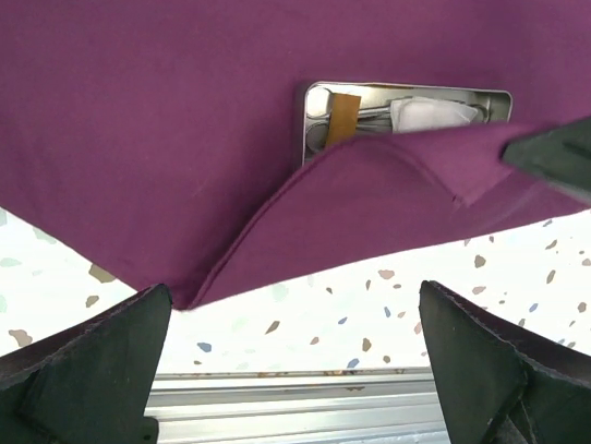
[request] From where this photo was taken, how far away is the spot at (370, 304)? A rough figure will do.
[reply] Roughly 0.44 m.
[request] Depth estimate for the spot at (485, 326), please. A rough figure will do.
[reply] Roughly 0.10 m.
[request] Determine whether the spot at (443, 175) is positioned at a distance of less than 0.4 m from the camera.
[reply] Yes.
